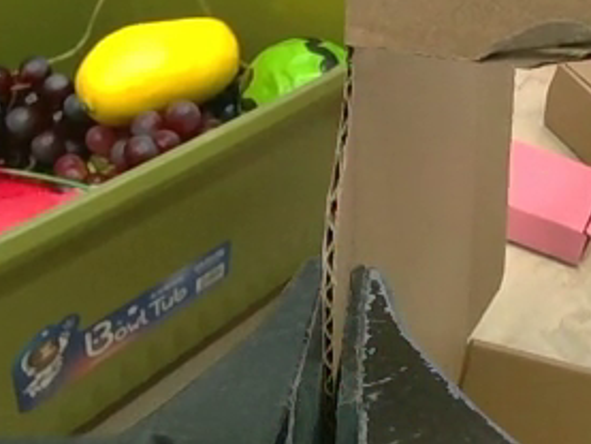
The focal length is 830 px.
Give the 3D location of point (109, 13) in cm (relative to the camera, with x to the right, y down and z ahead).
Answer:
(-13.4, -15.3, 61.4)

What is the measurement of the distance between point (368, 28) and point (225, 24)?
0.453m

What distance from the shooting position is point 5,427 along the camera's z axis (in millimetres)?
374

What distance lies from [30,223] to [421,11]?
22.7 cm

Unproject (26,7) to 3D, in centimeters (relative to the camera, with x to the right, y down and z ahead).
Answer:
(-18.0, -14.6, 57.3)

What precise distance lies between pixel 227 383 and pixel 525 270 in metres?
0.485

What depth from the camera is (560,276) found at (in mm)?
550

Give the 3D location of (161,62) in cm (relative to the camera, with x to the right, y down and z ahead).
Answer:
(-8.1, -9.8, 51.3)

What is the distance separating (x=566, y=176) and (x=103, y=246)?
369mm

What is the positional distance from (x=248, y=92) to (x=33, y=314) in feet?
0.671

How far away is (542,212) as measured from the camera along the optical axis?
1.834ft

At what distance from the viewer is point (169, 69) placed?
0.514m

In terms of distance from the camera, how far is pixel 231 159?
38.5cm

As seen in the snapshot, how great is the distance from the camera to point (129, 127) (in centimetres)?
52.0

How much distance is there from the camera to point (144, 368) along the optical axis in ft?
1.419

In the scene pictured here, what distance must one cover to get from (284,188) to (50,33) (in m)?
0.255

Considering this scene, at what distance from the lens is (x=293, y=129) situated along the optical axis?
0.410 metres

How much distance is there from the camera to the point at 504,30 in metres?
0.116
